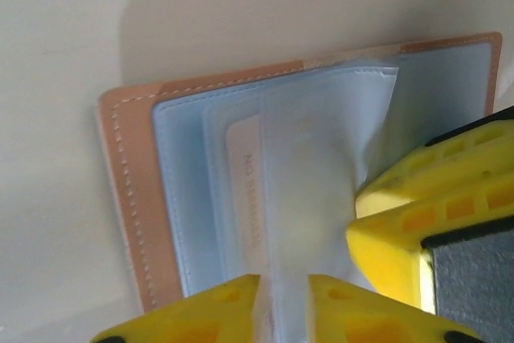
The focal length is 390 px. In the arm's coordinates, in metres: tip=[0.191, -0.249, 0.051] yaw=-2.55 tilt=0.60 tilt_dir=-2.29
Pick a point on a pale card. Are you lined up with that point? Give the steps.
Pale card: at (243, 194)
Spot straight below the gripper: (224, 237)
Error right in the image ≈ 0.007 m
Error up in the image ≈ 0.012 m
Image right, in the arm's axes = (cos(yaw), sin(yaw)) = (cos(-2.55), sin(-2.55)) = (-0.830, -0.558)
Image up, in the arm's axes = (-sin(yaw), cos(yaw)) = (0.558, -0.830)
Move = error right × image right + error up × image up = 0.007 × (-0.830, -0.558) + 0.012 × (0.558, -0.830) = (0.001, -0.014) m
Target = tip + move = (0.191, -0.249) + (0.001, -0.014) = (0.192, -0.263) m
Length of the move = √(0.001² + (-0.014)²) = 0.014 m
Lined up (within 0.02 m)? 0.014 < 0.02, so yes
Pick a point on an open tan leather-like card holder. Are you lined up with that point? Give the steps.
Open tan leather-like card holder: at (124, 199)
Spot straight below the gripper: (224, 237)
Error right in the image ≈ -0.027 m
Error up in the image ≈ 0.018 m
Image right, in the arm's axes = (cos(yaw), sin(yaw)) = (cos(-2.55), sin(-2.55)) = (-0.830, -0.558)
Image up, in the arm's axes = (-sin(yaw), cos(yaw)) = (0.558, -0.830)
Move = error right × image right + error up × image up = -0.027 × (-0.830, -0.558) + 0.018 × (0.558, -0.830) = (0.032, 0.000) m
Target = tip + move = (0.191, -0.249) + (0.032, 0.000) = (0.223, -0.249) m
Length of the move = √(0.032² + 0.000²) = 0.032 m
Lined up (within 0.02 m)? 0.032 ≥ 0.02, so no
